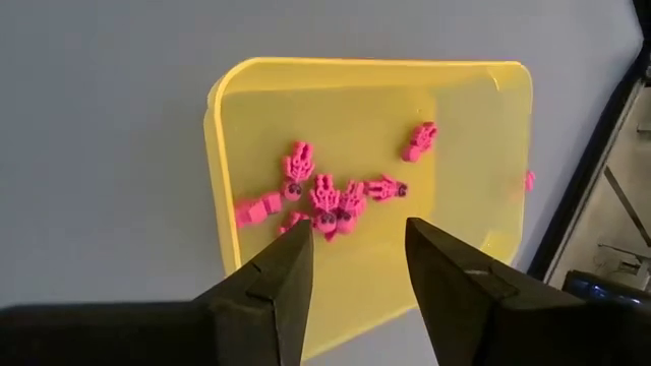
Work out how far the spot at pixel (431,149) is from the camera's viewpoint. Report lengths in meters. Depth: 0.253 m.
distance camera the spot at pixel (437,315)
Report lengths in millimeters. The spot at pixel (437,315) sits about 82 mm away.
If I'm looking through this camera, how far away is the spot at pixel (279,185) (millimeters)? Roughly 194 mm from the viewpoint.
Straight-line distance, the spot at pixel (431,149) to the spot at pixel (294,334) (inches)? It's about 8.1 in.
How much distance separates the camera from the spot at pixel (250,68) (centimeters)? The spot at pixel (250,68) sits about 12.1 cm away.
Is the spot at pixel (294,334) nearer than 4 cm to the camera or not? no
